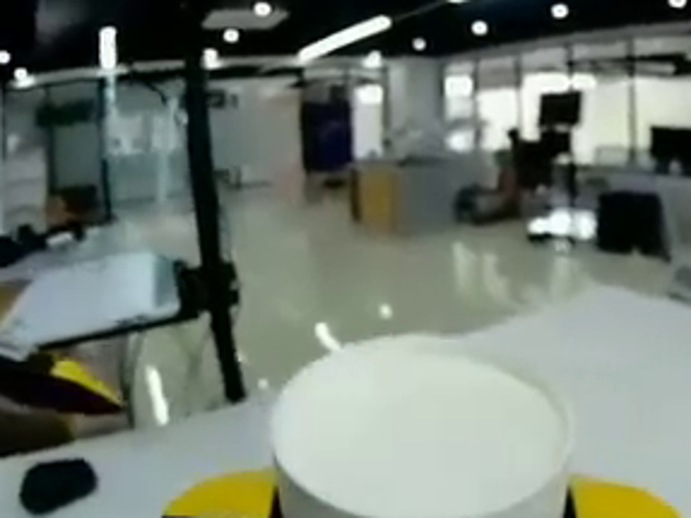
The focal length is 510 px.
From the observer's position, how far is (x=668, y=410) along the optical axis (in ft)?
1.710

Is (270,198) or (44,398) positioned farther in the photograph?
(270,198)

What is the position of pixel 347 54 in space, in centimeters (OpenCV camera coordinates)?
(-1.9, -242.7, 573.6)

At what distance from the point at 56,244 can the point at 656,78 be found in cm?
583.6

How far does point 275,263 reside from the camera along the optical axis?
4.721 metres

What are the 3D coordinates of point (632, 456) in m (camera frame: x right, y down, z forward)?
(0.299, 0.216, 0.454)

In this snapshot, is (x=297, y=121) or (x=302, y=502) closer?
(x=302, y=502)

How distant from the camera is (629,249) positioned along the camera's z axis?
3976 millimetres

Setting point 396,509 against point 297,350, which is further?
point 297,350

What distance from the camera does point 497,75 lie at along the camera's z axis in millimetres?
5468

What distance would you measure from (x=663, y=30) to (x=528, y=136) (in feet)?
6.896

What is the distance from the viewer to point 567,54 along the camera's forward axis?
523.9 cm

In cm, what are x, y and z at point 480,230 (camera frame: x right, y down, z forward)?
(149.4, -32.2, 553.0)

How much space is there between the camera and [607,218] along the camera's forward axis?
13.494 ft

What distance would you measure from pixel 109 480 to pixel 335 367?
0.529 metres

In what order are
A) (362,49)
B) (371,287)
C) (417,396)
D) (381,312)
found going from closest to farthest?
(417,396) → (381,312) → (371,287) → (362,49)

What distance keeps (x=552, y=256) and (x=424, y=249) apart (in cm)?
123.3

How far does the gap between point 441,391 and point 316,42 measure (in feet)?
20.385

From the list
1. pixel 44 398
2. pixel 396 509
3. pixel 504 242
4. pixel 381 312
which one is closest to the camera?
pixel 396 509

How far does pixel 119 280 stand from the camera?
721 mm

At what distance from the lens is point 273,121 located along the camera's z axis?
6025 mm

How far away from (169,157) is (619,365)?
6267 mm

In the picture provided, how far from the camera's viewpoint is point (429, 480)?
72mm
